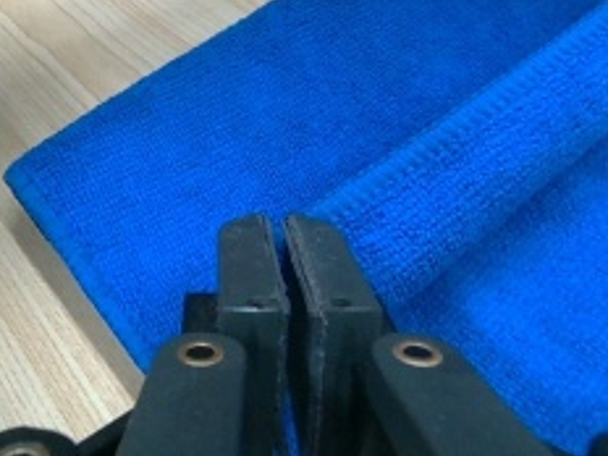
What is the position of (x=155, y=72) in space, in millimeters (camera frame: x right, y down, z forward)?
(-51, -54, 191)

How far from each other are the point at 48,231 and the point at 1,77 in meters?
0.09

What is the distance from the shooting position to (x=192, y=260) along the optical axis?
0.15 m

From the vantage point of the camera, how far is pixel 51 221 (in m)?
0.16

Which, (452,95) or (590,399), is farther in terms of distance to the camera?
(452,95)

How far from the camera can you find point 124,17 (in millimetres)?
220

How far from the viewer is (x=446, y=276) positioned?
0.14 meters

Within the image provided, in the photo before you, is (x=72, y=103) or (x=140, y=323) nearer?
(x=140, y=323)

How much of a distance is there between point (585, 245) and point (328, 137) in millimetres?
74

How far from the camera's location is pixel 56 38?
214mm

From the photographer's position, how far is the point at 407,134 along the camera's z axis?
0.18m

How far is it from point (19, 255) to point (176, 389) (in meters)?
0.12

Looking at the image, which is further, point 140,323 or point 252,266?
point 140,323

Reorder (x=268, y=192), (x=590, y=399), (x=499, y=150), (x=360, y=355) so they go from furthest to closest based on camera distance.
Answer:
(x=268, y=192), (x=499, y=150), (x=590, y=399), (x=360, y=355)

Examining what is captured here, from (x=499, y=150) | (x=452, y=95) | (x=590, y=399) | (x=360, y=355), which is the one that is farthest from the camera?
(x=452, y=95)

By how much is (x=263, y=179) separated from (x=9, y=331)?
83 mm

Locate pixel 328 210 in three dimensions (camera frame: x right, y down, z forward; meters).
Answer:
(0.005, -0.004, 0.120)

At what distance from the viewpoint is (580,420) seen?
110 mm

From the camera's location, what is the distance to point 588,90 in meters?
0.15

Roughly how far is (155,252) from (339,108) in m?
0.08

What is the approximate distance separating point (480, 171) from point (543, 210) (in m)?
0.04

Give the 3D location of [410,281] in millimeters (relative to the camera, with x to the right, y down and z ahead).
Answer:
(21, 11, 122)

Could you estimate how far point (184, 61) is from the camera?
19.4 centimetres
